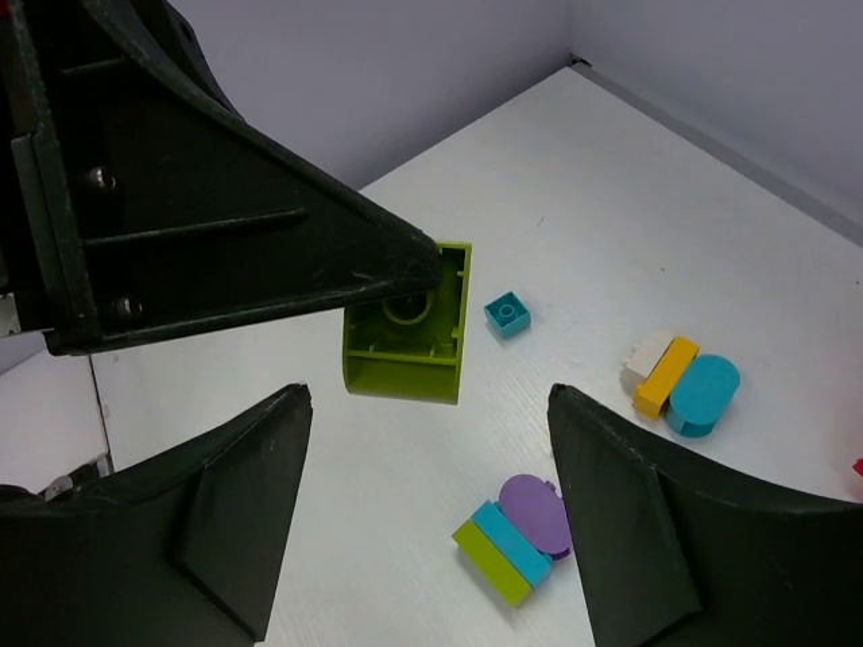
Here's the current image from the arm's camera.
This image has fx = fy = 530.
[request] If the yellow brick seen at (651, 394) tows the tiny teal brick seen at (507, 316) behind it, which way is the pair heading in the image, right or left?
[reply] Right.
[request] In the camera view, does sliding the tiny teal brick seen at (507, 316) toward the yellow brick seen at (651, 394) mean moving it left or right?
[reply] Right.
